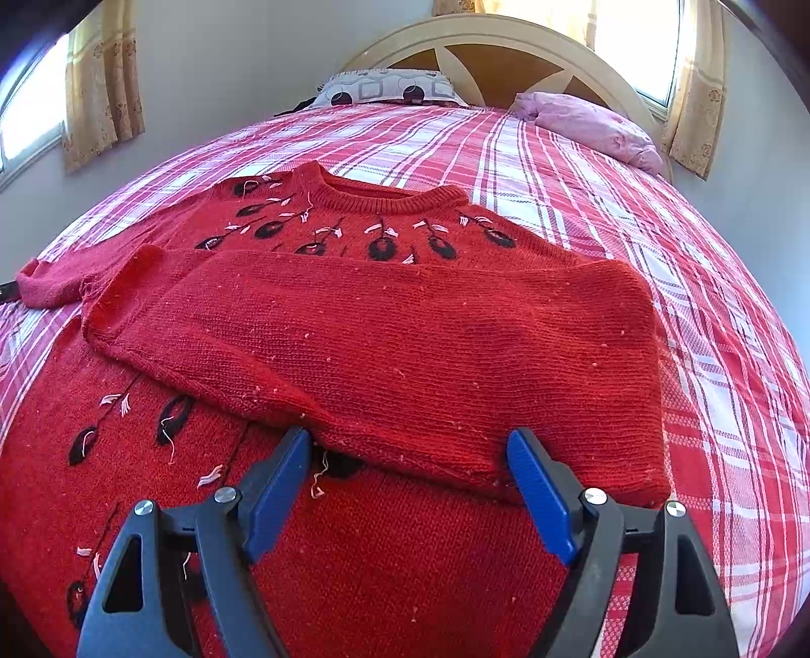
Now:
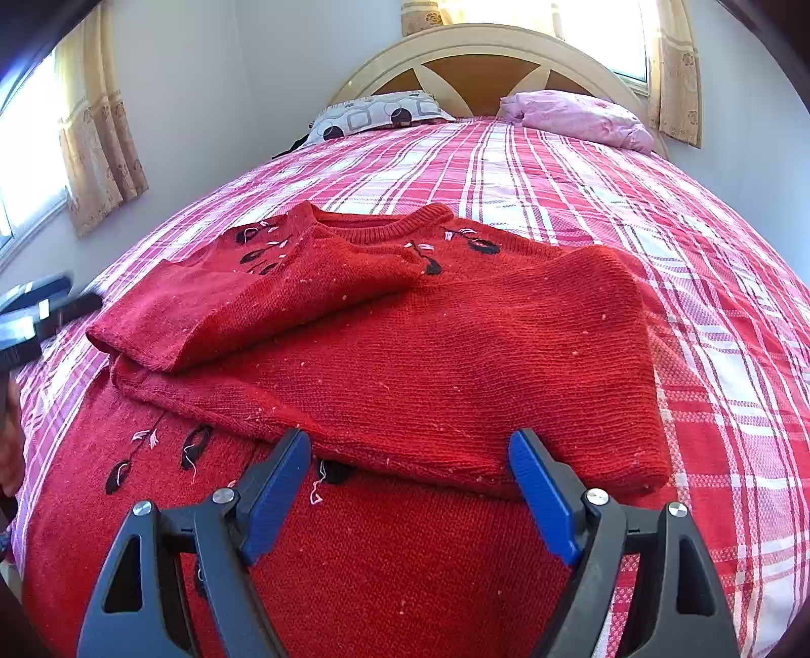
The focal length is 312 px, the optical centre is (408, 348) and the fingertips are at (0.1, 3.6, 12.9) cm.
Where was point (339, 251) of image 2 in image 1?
[349, 218]
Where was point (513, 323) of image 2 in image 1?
[535, 323]
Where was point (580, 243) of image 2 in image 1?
[592, 253]
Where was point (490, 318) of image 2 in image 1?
[512, 314]
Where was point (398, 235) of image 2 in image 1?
[411, 211]
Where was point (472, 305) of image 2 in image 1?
[493, 298]
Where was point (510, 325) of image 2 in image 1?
[532, 325]
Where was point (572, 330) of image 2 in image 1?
[592, 340]
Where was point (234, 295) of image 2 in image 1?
[229, 254]
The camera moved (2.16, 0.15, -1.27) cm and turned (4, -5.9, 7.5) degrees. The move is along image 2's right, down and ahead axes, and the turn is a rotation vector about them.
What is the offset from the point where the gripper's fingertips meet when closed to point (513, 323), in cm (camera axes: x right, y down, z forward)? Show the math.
In image 1: (535, 323)
Lens distortion: small
Without the rotation = (535, 323) rotated by (-4, 5.9, -7.5) degrees = (570, 325)
Parallax in x = 570 − 513 = 57 px
Pixels from centre = 570 − 408 = 162 px
Depth = (focal length × move right − pixels from centre × move ahead) ÷ parallax = (312 × 2.16 − 162 × (-1.27)) ÷ 57 = (673.92 − (-205.74)) ÷ 57 = 879.66 ÷ 57 = 15.4 cm
Right of the camera ≈ 5.4 cm
Down from the camera ≈ -1.3 cm
From the fingertips = (right, down, depth) − fingertips = (5.4, -1.3, 15.4) − (0.1, 3.6, 12.9) = (5.3, -4.9, 2.5) cm
If I closed now, would that point be between the fingertips? no
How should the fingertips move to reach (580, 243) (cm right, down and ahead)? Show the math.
In image 1: (592, 253)
Lens distortion: significant, but it mostly cancels in the depth
Without the rotation = (592, 253) rotated by (-4, 5.9, -7.5) degrees = (620, 245)
Parallax in x = 620 − 580 = 40 px
Pixels from centre = 620 − 408 = 212 px
Depth = (focal length × move right − pixels from centre × move ahead) ÷ parallax = (312 × 2.16 − 212 × (-1.27)) ÷ 40 = (673.92 − (-269.24)) ÷ 40 = 943.16 ÷ 40 = 23.6 cm
Right of the camera ≈ 15.3 cm
Down from the camera ≈ -9.4 cm
From the fingertips = (right, down, depth) − fingertips = (15.3, -9.4, 23.6) − (0.1, 3.6, 12.9) = (15.2, -13.0, 10.7) cm
If I closed now, would that point be between the fingertips? no
